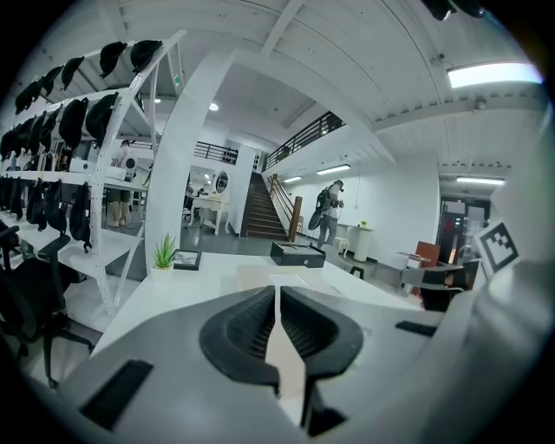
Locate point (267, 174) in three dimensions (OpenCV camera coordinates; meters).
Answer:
(-0.441, -2.305, 5.995)

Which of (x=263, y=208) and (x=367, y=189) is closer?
(x=367, y=189)

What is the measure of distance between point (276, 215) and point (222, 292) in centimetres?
431.3

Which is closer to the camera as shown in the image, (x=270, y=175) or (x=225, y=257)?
(x=225, y=257)

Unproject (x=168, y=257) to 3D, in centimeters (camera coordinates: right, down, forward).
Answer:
(-28.6, 9.2, 28.3)

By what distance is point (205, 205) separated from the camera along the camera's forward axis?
3.02 m

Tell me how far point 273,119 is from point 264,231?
20.157ft

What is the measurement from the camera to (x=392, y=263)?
7.843 ft

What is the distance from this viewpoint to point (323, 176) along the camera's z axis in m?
4.76

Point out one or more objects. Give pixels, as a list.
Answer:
- beige sheet [284,352]

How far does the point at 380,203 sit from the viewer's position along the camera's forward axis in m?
2.86

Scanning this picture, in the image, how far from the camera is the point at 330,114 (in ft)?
10.26

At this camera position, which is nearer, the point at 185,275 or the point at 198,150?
the point at 185,275

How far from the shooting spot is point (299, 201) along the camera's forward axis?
3805 mm

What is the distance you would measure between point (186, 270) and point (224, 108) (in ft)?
24.59

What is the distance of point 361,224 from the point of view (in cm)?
291.2

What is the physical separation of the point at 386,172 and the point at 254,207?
4102 millimetres

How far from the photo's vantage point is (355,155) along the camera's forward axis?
10.484ft
